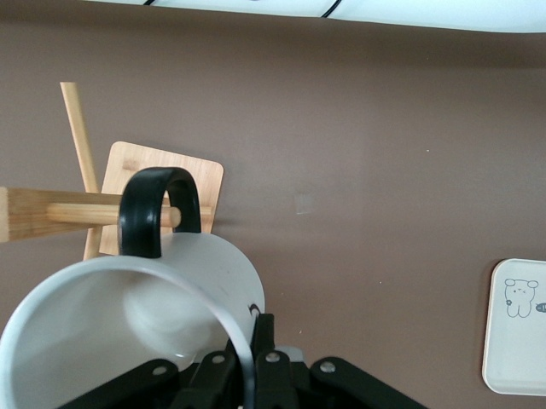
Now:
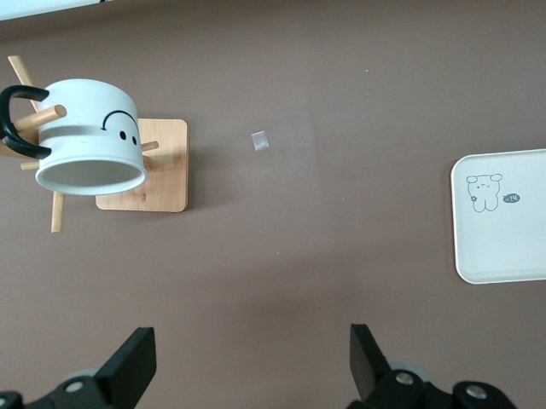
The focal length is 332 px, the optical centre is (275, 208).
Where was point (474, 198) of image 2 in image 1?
[509, 302]
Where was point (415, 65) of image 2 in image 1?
[475, 154]
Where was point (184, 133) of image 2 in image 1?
[219, 179]
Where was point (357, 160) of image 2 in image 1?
[403, 243]
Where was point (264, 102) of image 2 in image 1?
[316, 161]
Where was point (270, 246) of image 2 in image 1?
[293, 324]
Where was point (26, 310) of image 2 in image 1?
out of view
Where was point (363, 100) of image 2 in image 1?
[419, 181]
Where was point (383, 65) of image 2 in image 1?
[445, 147]
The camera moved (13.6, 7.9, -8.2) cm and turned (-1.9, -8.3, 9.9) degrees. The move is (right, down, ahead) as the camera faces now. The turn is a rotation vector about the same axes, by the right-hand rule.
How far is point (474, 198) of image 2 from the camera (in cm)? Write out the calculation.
Same point in image 1: (509, 302)
Lens distortion: small
With the camera's turn undone = (509, 302) rotated by (1.9, 8.3, -9.9) degrees = (602, 251)
Parallax in x = 602 − 474 = 128 px
Pixels from centre = 602 − 275 = 327 px
Depth = (focal length × move right − pixels from centre × move ahead) ÷ parallax = (332 × 13.6 − 327 × (-8.2)) ÷ 128 = (4515.2 − (-2681.4)) ÷ 128 = 7196.6 ÷ 128 = 56.2 cm
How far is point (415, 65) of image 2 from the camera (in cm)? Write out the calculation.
Same point in image 1: (475, 154)
Lens distortion: small
With the camera's turn undone = (475, 154) rotated by (1.9, 8.3, -9.9) degrees = (534, 94)
Parallax in x = 534 − 415 = 119 px
Pixels from centre = 534 − 275 = 259 px
Depth = (focal length × move right − pixels from centre × move ahead) ÷ parallax = (332 × 13.6 − 259 × (-8.2)) ÷ 119 = (4515.2 − (-2123.8)) ÷ 119 = 6639 ÷ 119 = 55.8 cm
